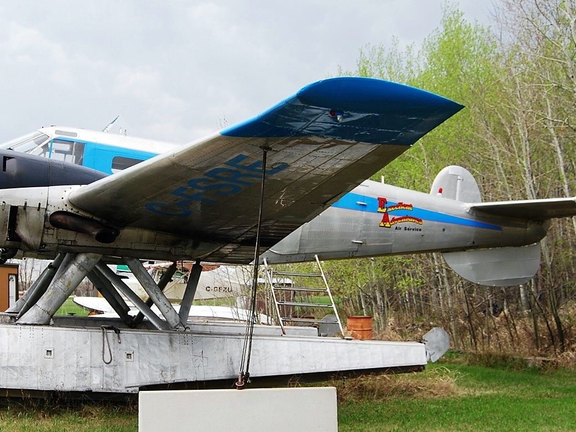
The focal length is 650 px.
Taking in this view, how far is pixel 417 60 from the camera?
2525cm

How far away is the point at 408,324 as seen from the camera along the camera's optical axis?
60.6 ft

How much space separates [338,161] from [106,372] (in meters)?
3.77

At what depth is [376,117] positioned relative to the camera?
4.95 metres

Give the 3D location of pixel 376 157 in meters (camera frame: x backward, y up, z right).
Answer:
(-5.69, 0.50, 0.75)

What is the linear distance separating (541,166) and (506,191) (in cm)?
223

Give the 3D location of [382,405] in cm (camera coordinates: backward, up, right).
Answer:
(-884, -257, 127)

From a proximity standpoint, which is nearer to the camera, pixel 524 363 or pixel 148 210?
pixel 148 210

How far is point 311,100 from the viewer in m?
4.65

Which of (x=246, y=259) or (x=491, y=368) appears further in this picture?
(x=491, y=368)

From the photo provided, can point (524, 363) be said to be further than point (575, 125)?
No

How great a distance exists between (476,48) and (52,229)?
63.1 feet

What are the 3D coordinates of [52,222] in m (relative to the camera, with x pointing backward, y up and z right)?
(-6.83, -0.07, -2.57)

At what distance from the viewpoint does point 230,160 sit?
5.78 meters

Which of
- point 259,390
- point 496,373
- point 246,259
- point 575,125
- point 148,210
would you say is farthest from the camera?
point 575,125

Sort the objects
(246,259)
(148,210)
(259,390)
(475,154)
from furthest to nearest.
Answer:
1. (475,154)
2. (246,259)
3. (148,210)
4. (259,390)

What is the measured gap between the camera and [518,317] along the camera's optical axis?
16350mm

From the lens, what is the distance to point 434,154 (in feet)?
71.8

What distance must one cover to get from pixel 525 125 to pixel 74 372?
1390 cm

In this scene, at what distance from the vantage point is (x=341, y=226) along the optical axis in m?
9.26

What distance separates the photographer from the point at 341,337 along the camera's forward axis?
9.12m

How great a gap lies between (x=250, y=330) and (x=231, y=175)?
1.75m

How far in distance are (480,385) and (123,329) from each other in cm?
631
